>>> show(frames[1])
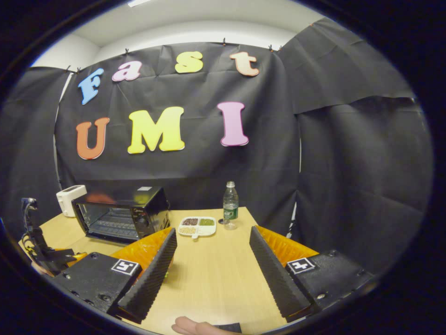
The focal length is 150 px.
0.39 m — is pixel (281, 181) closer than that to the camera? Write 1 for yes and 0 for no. 0
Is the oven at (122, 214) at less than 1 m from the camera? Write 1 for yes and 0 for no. 1
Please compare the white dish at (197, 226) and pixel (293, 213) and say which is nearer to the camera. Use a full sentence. Checking the white dish at (197, 226) against pixel (293, 213), the one with less depth is the white dish at (197, 226).
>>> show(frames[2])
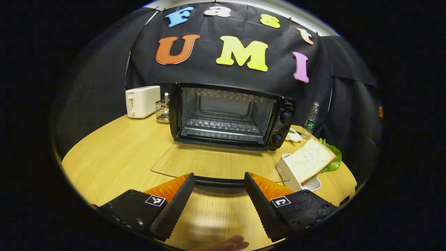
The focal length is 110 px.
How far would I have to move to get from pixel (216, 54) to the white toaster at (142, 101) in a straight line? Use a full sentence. The distance separating pixel (216, 54) and the white toaster at (142, 101) is roughly 0.50 m.
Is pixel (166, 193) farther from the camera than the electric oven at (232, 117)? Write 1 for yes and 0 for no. 0
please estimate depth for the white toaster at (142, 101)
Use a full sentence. Looking through the camera, the white toaster at (142, 101) is about 0.38 m away.
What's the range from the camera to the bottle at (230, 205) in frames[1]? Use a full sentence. The estimated depth of the bottle at (230, 205) in frames[1] from the camera is 0.59 m.
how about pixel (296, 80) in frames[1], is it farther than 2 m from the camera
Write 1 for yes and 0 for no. 0
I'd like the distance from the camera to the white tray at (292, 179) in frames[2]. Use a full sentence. The white tray at (292, 179) in frames[2] lies at roughly 0.17 m from the camera.
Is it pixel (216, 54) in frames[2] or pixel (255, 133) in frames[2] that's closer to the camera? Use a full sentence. Comparing pixel (216, 54) in frames[2] and pixel (255, 133) in frames[2], the smaller distance from the camera belongs to pixel (255, 133) in frames[2].
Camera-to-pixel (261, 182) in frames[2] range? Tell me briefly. The camera depth at pixel (261, 182) in frames[2] is 0.11 m.
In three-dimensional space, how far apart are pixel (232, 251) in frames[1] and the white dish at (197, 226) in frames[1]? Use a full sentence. Going straight from pixel (232, 251) in frames[1] to the white dish at (197, 226) in frames[1] covers 0.21 m.
